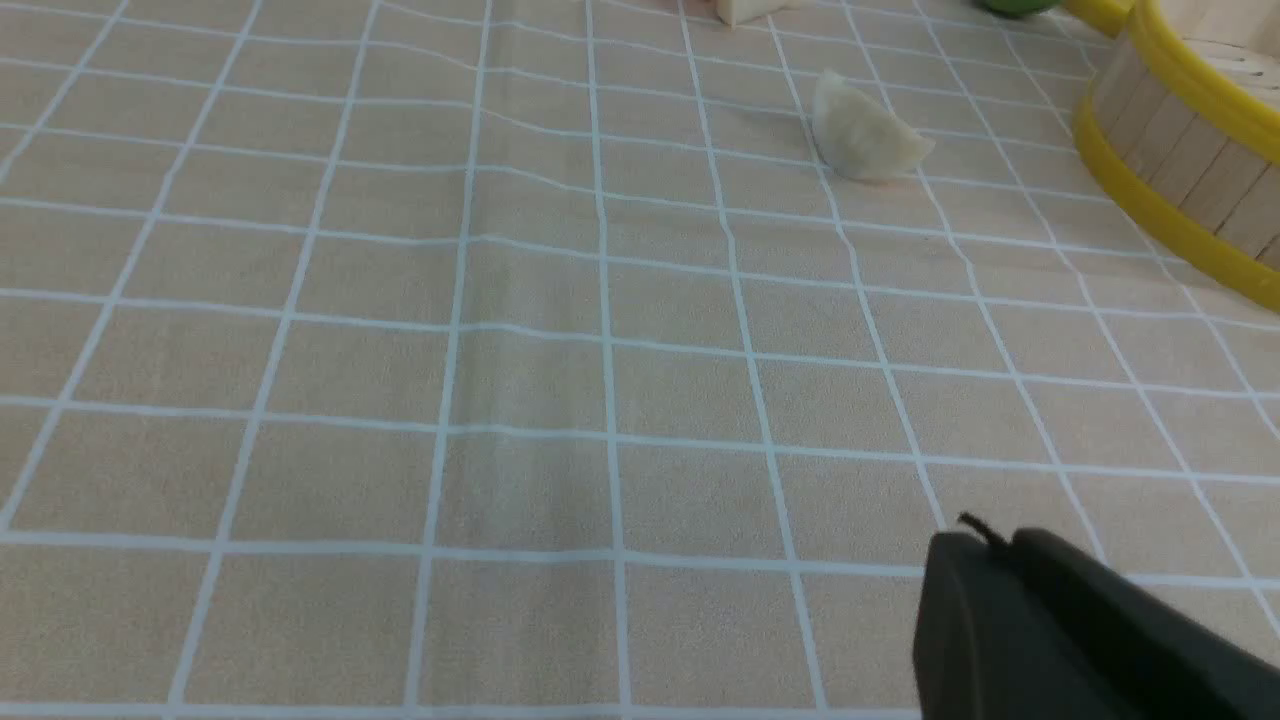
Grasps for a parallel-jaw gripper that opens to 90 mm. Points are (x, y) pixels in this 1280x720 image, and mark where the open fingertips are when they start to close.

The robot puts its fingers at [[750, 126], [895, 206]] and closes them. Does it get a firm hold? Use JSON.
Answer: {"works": false, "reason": "misses"}

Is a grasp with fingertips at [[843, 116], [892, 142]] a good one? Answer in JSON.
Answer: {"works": false, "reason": "too_narrow"}

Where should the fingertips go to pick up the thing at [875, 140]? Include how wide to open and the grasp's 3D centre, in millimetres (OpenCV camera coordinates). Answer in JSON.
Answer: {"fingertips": [[780, 86], [951, 181]], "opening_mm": 90, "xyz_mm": [97, -106, 401]}

